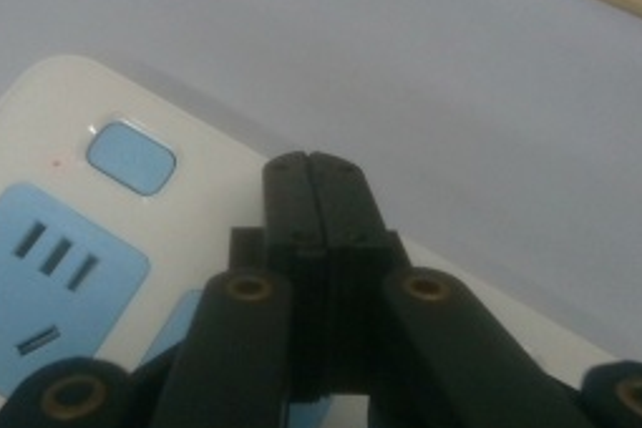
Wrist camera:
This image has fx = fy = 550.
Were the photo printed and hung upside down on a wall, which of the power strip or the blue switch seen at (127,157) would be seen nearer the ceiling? the power strip
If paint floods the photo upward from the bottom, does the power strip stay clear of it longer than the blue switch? no
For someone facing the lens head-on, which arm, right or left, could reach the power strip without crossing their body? right
